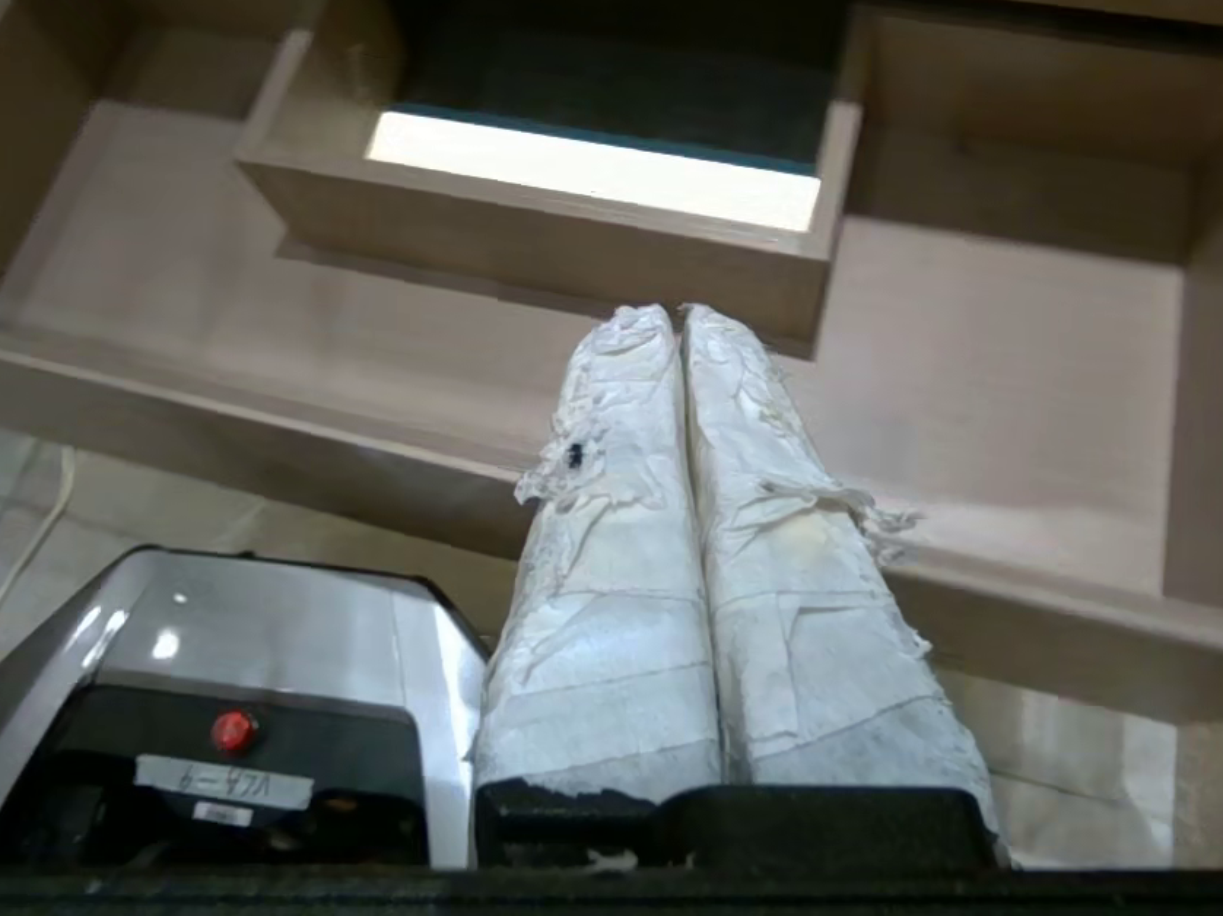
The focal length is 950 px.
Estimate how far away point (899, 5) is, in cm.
63.7
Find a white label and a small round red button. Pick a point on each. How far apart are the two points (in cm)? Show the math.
White label: at (178, 775), depth ≈ 62.9 cm
Small round red button: at (231, 731), depth ≈ 62.9 cm
Gap in the image plane ≈ 4.6 cm
Depth gap = 62.9 - 62.9 = 0.0 cm
Distance = √(gap in the image plane² + depth gap²) = √(4.6² + 0.0²) = 4.6 cm
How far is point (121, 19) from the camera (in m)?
0.86
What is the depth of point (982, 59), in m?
0.65
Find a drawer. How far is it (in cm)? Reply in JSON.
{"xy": [1041, 381], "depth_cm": 66.1}
